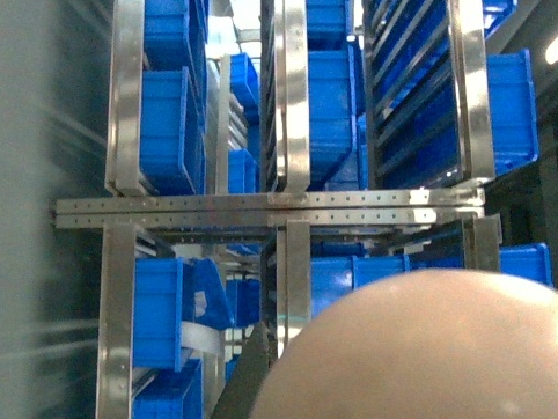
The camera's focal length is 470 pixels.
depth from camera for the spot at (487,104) ~1.43 meters
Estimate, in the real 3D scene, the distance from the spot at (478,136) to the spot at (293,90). ~0.57 meters
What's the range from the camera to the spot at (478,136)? ~1.42 meters
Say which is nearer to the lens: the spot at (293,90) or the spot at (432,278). The spot at (432,278)
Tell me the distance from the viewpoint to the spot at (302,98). ~1.50 meters
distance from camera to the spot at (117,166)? ~1.50 meters
